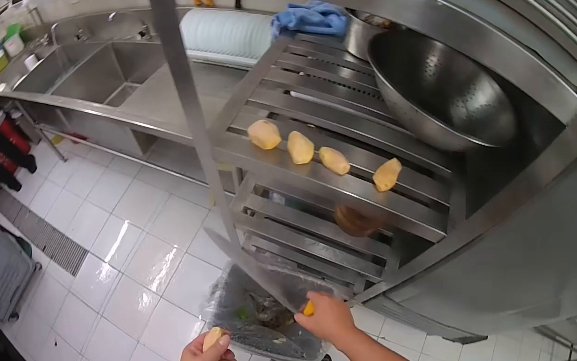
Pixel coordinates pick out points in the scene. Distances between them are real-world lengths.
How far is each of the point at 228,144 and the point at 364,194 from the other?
0.24m

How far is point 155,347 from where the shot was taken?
3.622 feet

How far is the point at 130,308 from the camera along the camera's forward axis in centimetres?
120.4

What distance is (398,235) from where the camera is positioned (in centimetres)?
73.7

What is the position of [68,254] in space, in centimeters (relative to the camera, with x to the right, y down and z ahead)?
(-129.3, 37.7, 128.1)

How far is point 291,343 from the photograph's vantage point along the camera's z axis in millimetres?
816

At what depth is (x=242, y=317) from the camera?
89.3cm

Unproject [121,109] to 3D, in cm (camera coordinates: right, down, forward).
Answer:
(-59.0, -28.5, 89.3)

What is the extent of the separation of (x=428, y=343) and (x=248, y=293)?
36.33 inches

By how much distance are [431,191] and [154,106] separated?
0.91 m

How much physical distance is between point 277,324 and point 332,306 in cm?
71.0

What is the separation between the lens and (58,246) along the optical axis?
1285 mm

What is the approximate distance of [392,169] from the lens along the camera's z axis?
445 millimetres

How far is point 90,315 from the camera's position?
3.701 feet

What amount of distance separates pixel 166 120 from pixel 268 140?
1.955 ft

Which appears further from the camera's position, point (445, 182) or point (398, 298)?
point (398, 298)

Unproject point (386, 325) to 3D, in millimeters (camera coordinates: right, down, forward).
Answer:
(483, 663, 1182)

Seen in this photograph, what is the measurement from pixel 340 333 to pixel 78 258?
5.098ft

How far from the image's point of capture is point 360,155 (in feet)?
1.97

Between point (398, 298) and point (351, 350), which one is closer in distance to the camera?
point (351, 350)
